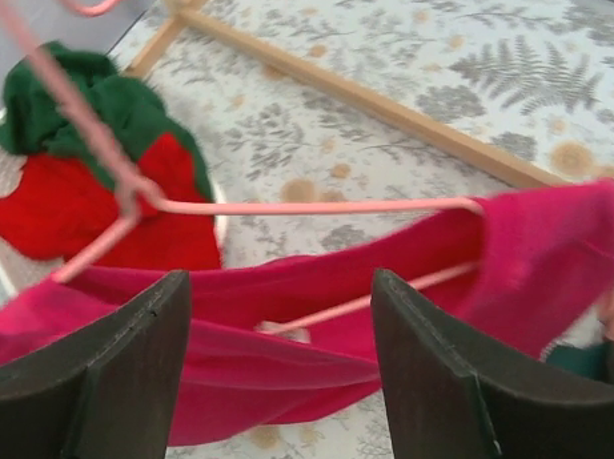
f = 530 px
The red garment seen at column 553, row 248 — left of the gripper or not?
Nope
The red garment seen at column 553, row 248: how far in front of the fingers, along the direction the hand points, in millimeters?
Still 62 millimeters.
